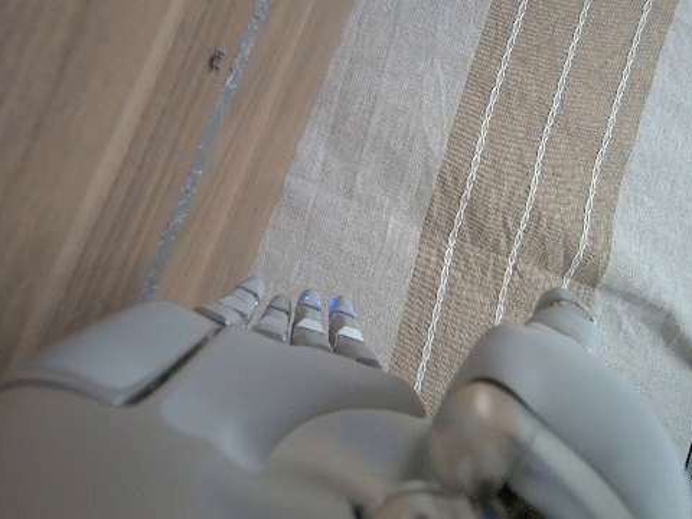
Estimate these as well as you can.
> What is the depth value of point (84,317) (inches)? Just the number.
7.4
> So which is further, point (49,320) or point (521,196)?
point (521,196)
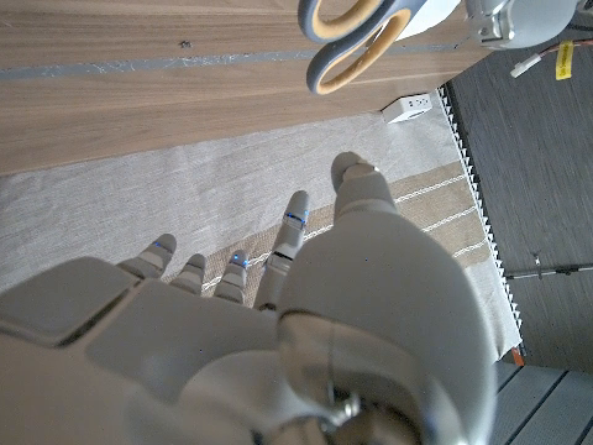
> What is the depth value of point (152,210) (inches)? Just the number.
21.4
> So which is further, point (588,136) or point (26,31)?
point (588,136)
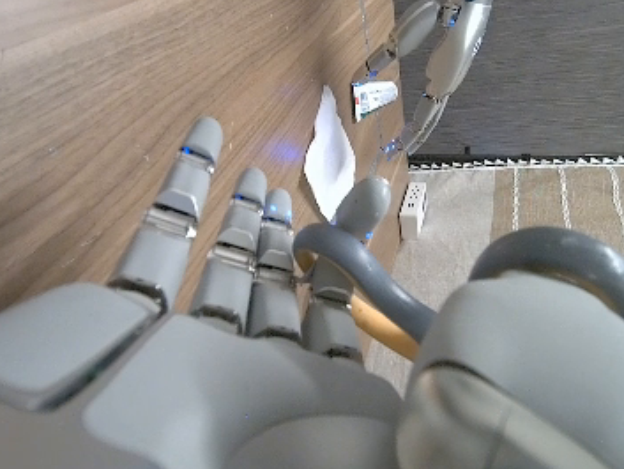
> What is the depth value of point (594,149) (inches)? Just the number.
67.4
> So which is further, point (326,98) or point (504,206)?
point (504,206)
